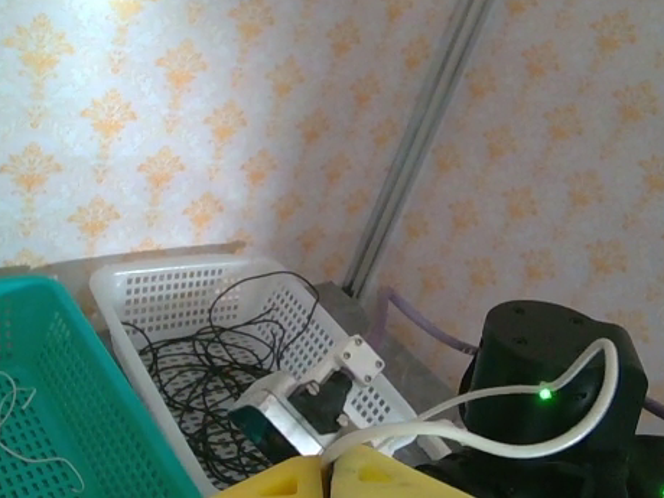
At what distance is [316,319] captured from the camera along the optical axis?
0.730 meters

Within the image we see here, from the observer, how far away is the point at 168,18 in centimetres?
57.3

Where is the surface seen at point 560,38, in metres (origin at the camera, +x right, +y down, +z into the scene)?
(0.301, -0.277, 0.754)

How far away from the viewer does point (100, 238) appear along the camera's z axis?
66.8 cm

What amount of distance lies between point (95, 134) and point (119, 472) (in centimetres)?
33.9

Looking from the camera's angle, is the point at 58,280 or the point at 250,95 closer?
the point at 58,280

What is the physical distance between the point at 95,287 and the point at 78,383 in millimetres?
115

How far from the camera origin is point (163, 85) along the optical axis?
0.612 meters

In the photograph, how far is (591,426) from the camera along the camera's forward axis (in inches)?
8.44

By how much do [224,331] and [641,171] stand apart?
57.4cm

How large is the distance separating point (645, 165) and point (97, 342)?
2.172 ft

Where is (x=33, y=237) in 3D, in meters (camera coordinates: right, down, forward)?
(-0.324, -0.012, 0.614)

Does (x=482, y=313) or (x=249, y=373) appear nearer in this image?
(x=249, y=373)

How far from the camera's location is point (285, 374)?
24.5cm

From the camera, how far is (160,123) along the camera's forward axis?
0.636 m

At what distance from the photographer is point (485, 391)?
0.249 metres
